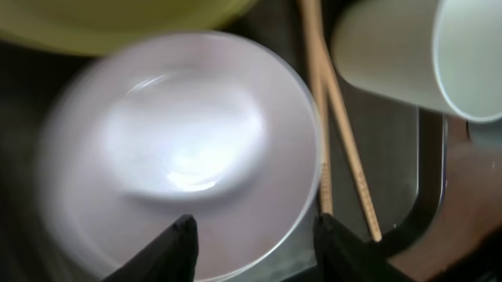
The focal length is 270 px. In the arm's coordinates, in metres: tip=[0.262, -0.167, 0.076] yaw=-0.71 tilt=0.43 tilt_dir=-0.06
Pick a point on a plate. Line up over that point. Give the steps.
Plate: at (181, 134)
Going straight down, the gripper lands at: (209, 164)
Gap right in the picture ≈ -0.016 m
Gap up in the picture ≈ 0.020 m
Picture right, in the arm's axes = (cos(yaw), sin(yaw)) = (cos(-0.71), sin(-0.71)) = (0.758, -0.652)
Picture up, in the arm's axes = (-sin(yaw), cos(yaw)) = (0.652, 0.758)
Move = gap right × picture right + gap up × picture up = -0.016 × (0.758, -0.652) + 0.020 × (0.652, 0.758) = (0.001, 0.026) m
Target = tip + move = (0.262, -0.167) + (0.001, 0.026) = (0.263, -0.141) m
Distance to move = √(0.001² + 0.026²) = 0.026 m
Lined up already (within 0.02 m)? 0.026 ≥ 0.02, so no
